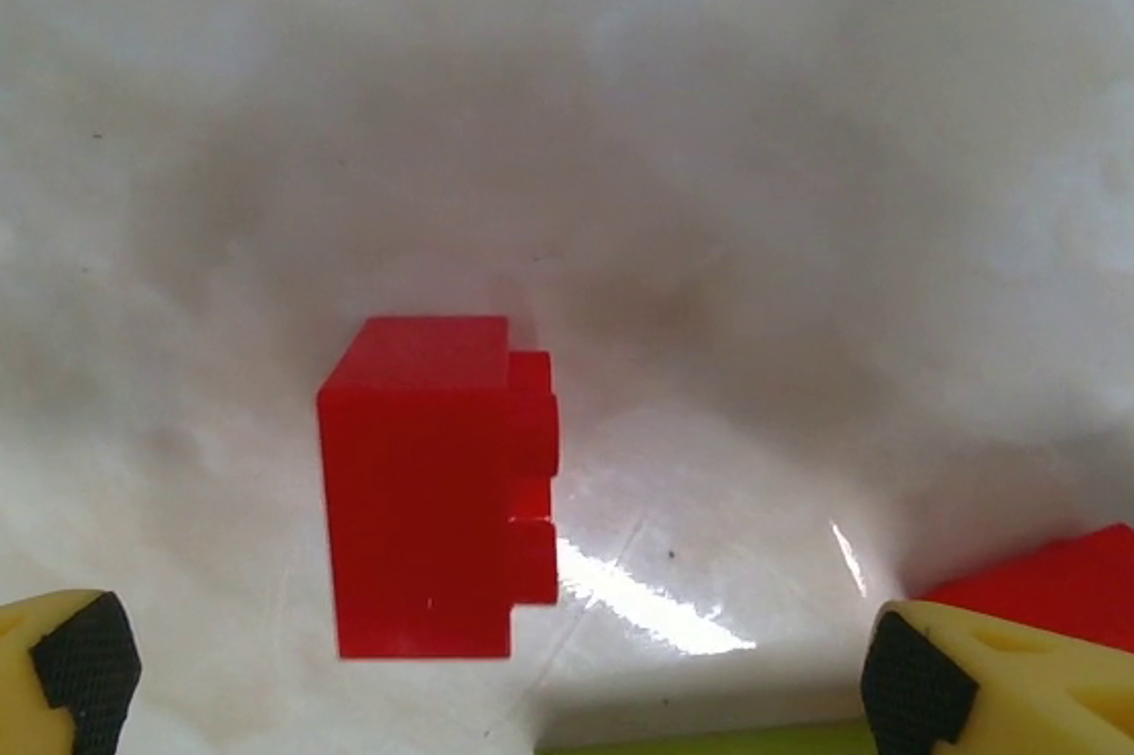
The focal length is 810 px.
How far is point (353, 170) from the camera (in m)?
0.105
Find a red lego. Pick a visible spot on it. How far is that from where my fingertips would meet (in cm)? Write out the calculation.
Where the fingertips would meet: pixel (497, 636), depth ~ 9.4 cm
Red lego: pixel (437, 418), depth ~ 8.4 cm
Ahead = object depth - fingertip depth = 8.4 - 9.4 = -1.0 cm
Right of the fingertips ~ -0.6 cm
Down from the fingertips ~ -2.6 cm
Distance = sqrt(ahead**2 + right**2 + down**2) = sqrt((-1.0)**2 + (-0.6)**2 + (-2.6)**2) = 2.8 cm
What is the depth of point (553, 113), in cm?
10.2
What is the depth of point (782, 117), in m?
0.101
